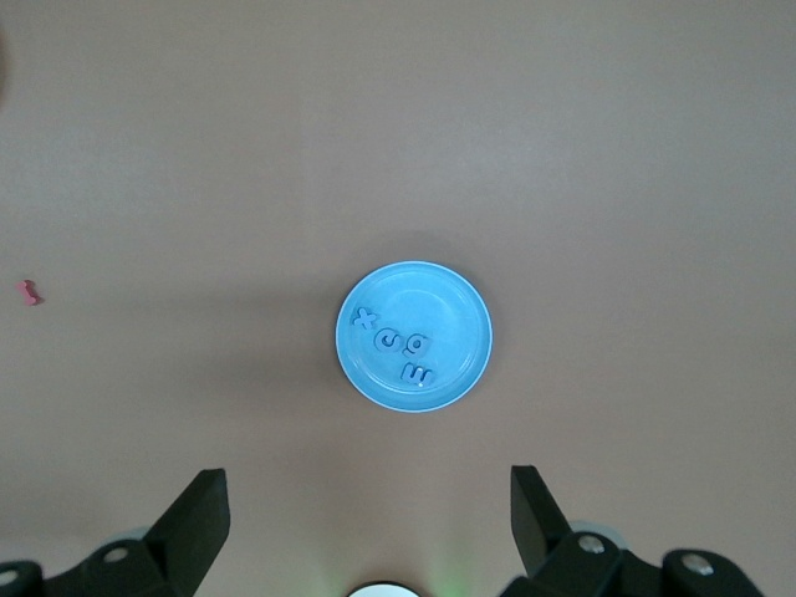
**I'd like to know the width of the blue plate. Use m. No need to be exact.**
0.20 m

